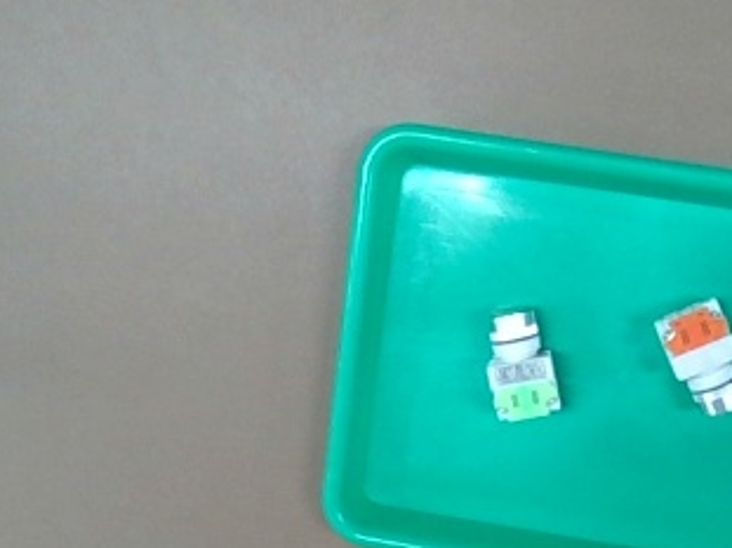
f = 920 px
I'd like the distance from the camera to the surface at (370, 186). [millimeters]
534 mm
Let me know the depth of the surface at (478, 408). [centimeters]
55.2 cm
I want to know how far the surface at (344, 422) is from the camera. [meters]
0.547 m
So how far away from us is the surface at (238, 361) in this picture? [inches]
22.9 in
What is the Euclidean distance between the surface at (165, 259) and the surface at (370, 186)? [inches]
5.6 in
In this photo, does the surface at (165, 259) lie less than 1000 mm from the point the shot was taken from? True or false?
True
